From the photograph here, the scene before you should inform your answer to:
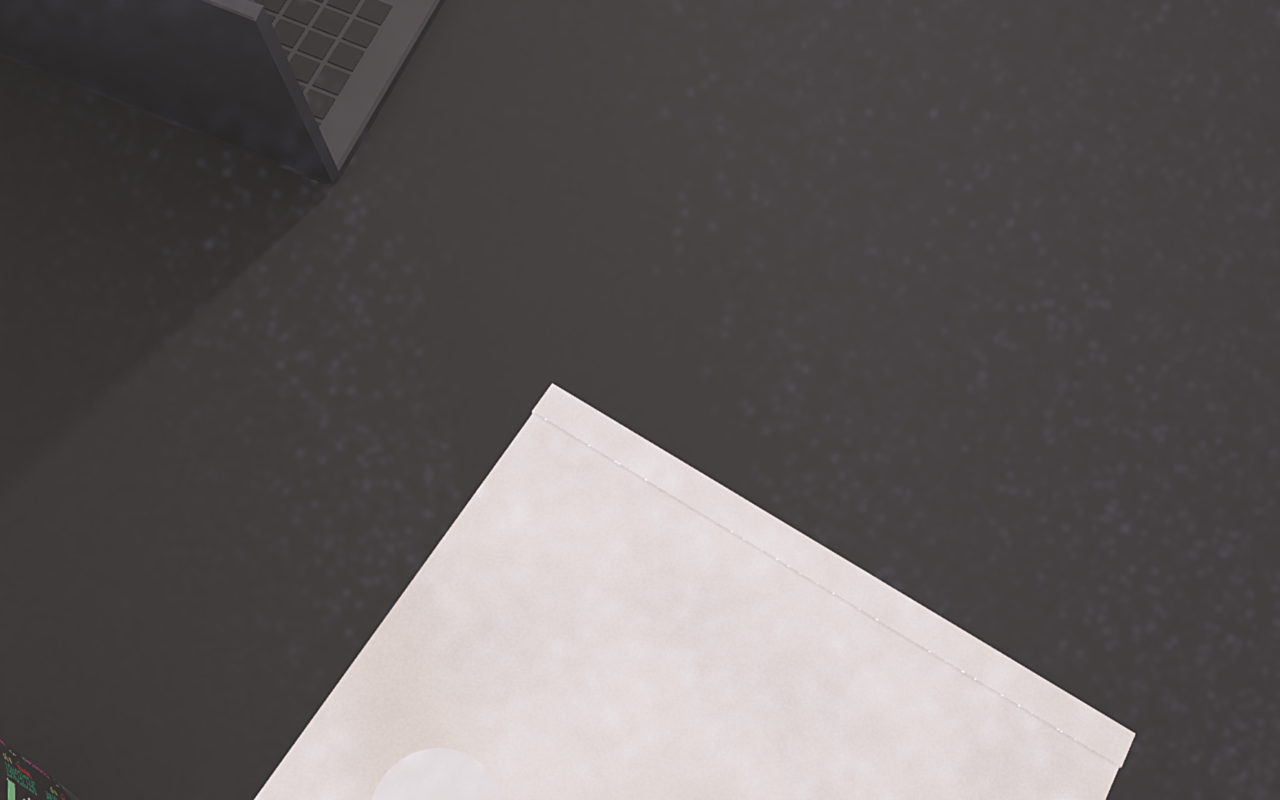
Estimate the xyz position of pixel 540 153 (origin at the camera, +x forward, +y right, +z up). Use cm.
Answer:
(82.2, -5.8, 14.4)

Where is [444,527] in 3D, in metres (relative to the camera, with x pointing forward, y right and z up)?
(0.716, -0.100, -0.065)

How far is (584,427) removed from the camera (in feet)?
1.503

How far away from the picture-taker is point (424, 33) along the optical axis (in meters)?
0.845

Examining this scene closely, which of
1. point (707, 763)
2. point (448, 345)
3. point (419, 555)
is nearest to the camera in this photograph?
point (707, 763)

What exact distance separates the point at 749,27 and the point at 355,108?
0.254m

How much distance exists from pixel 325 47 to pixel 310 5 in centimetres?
3.2

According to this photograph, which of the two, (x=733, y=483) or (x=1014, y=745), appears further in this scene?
(x=733, y=483)

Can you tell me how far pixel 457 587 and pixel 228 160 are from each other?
0.448 metres

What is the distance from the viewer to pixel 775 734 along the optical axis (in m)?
0.423

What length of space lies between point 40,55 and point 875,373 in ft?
1.618

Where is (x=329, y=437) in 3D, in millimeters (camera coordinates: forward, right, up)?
(729, -161, -19)

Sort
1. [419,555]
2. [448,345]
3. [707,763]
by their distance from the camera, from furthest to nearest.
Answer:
[448,345], [419,555], [707,763]

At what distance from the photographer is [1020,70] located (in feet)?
2.940

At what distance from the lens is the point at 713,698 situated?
425 millimetres

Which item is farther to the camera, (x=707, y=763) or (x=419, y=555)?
(x=419, y=555)

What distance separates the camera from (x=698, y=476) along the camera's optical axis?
45.6 centimetres

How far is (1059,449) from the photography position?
0.781 meters

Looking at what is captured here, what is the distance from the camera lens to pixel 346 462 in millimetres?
725

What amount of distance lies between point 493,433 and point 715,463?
0.119m

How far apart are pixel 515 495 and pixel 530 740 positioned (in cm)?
7.7

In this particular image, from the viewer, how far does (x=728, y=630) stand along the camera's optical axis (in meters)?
0.435
